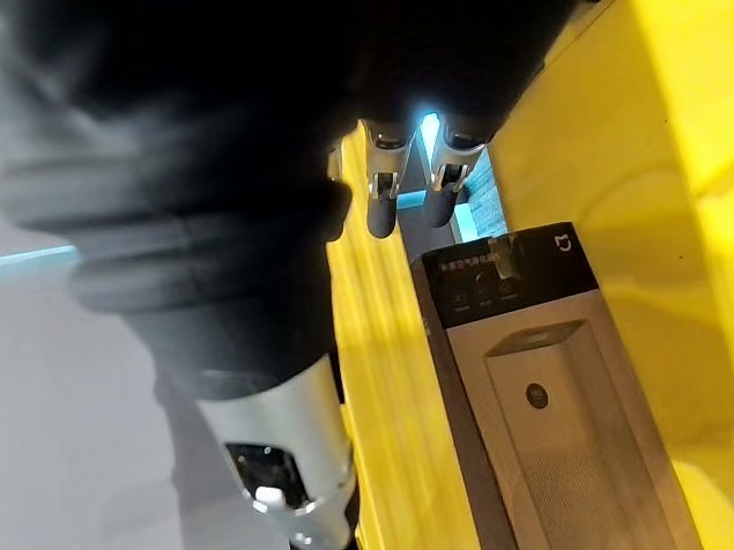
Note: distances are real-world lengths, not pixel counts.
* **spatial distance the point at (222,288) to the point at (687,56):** 49 cm
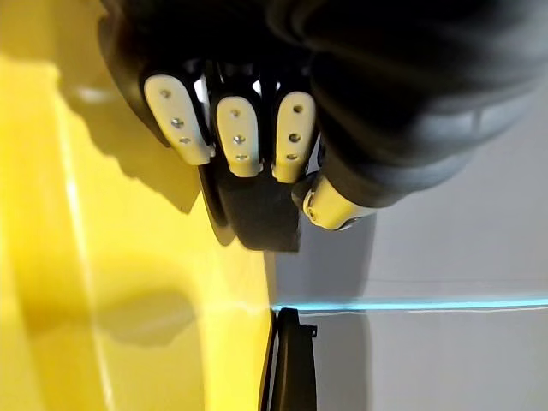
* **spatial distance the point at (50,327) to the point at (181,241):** 5 cm
